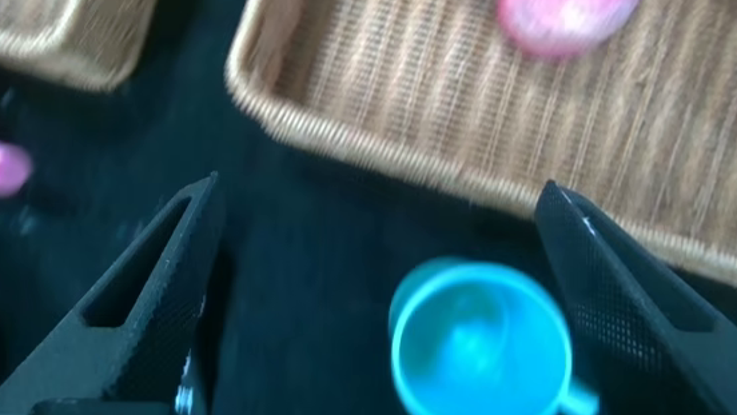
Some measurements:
Question: Next: point x=708, y=239 or the light blue cup at x=478, y=356, which is closer to the camera? Answer in JSON.
Answer: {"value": "light blue cup at x=478, y=356"}

Question: Next: point x=445, y=307 or point x=86, y=180, which is closer to the camera? Answer in JSON.
Answer: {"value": "point x=445, y=307"}

Question: Next: point x=0, y=39 or point x=32, y=303, which is closer to the camera? Answer in JSON.
Answer: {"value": "point x=0, y=39"}

